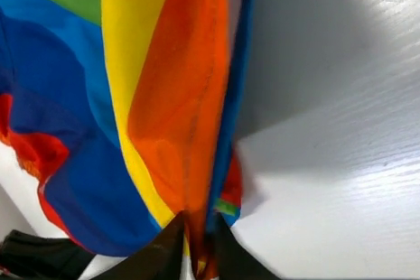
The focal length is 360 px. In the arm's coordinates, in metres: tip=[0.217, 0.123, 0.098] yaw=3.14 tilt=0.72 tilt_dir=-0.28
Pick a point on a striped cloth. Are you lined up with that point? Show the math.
Striped cloth: at (99, 95)
Going straight down, the gripper lands at: (302, 134)
Error right in the image ≈ -0.148 m
Error up in the image ≈ -0.011 m (measured in the arm's xy plane; from this camera angle, the point appears above the landing spot)
Image right, in the arm's axes = (cos(yaw), sin(yaw)) = (cos(3.14), sin(3.14)) = (-1.000, 0.002)
Image up, in the arm's axes = (-sin(yaw), cos(yaw)) = (-0.002, -1.000)
Move = error right × image right + error up × image up = -0.148 × (-1.000, 0.002) + (-0.011) × (-0.002, -1.000) = (0.148, 0.011) m
New position = tip + move = (0.217, 0.123) + (0.148, 0.011) = (0.365, 0.134) m
Distance to move = √(0.148² + 0.011²) = 0.148 m
Lined up (within 0.02 m)? 0.148 ≥ 0.02, so no
